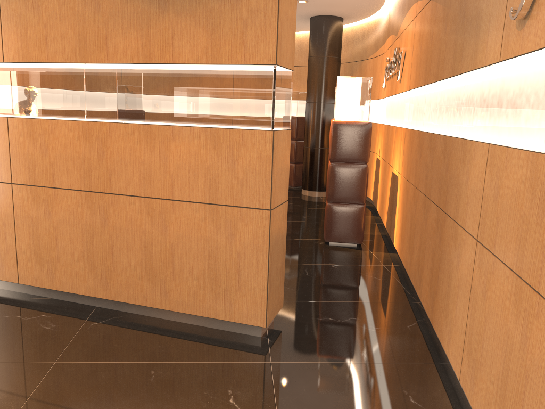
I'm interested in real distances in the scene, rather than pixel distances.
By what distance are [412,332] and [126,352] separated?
2.04 m

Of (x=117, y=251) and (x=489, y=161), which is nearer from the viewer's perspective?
(x=489, y=161)

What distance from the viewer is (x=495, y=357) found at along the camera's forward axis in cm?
216

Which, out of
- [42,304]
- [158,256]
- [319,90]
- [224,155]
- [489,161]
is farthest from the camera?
[319,90]

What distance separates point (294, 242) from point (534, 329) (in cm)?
411

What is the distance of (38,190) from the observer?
3649 mm

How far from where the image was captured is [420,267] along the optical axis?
12.9 feet

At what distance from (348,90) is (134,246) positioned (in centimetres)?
318

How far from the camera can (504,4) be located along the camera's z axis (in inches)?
91.4

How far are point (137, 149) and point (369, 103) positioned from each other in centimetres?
305

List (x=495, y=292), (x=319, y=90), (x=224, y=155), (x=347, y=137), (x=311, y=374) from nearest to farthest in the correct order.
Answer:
1. (x=495, y=292)
2. (x=311, y=374)
3. (x=224, y=155)
4. (x=347, y=137)
5. (x=319, y=90)

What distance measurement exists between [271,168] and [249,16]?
95 cm

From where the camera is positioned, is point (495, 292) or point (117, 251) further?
point (117, 251)

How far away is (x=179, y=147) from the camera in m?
3.22

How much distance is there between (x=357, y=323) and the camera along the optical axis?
11.9 feet

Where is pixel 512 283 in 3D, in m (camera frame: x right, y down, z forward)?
(1.03, 0.34, 2.02)

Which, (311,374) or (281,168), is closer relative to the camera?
(311,374)

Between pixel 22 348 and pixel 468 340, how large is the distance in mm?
2744

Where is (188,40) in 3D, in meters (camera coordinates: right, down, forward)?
(-0.54, -1.07, 3.07)

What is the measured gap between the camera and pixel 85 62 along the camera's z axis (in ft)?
10.9

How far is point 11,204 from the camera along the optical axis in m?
3.75

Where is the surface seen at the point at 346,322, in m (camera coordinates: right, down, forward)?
(0.57, 0.91, 3.62)

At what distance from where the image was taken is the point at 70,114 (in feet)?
11.3
